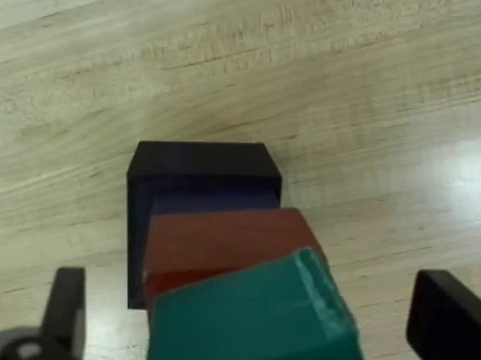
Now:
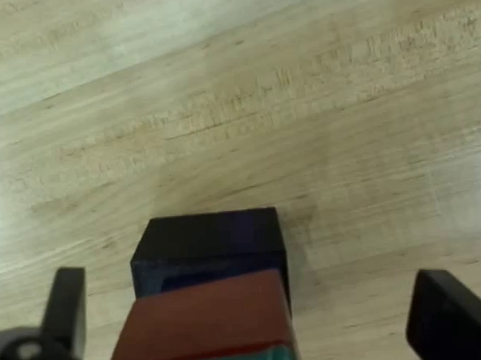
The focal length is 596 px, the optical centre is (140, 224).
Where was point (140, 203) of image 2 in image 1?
[131, 134]
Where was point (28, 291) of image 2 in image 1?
[10, 217]
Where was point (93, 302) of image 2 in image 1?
[75, 232]
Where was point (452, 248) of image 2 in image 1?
[426, 196]
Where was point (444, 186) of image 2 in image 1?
[426, 135]
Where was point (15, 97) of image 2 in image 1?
[11, 13]
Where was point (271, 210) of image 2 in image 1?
[263, 147]
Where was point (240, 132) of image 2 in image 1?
[238, 67]
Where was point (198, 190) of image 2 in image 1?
[191, 123]
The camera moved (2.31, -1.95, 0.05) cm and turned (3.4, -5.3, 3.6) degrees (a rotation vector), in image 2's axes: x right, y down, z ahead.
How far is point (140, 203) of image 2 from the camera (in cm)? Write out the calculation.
Match in image 1: (131, 134)
Lens distortion: small
With the camera's turn undone = (131, 134) rotated by (-3.4, 5.3, -3.6) degrees = (182, 169)
Disparity in x = 182 - 140 = 42 px
Pixels from centre = 182 - 140 = 42 px
Depth = (focal length * move right - pixels from centre * move ahead) / disparity = (596 * 2.31 - 42 * 0.05) / 42 = (1376.76 - 2.1) / 42 = 1374.66 / 42 = 32.7 cm
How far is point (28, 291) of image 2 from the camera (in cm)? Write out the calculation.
Match in image 1: (10, 217)
Lens distortion: small
With the camera's turn undone = (10, 217) rotated by (-3.4, 5.3, -3.6) degrees = (68, 259)
Disparity in x = 68 - 28 = 40 px
Pixels from centre = 68 - 140 = -72 px
Depth = (focal length * move right - pixels from centre * move ahead) / disparity = (596 * 2.31 - (-72) * 0.05) / 40 = (1376.76 - (-3.6)) / 40 = 1380.36 / 40 = 34.5 cm
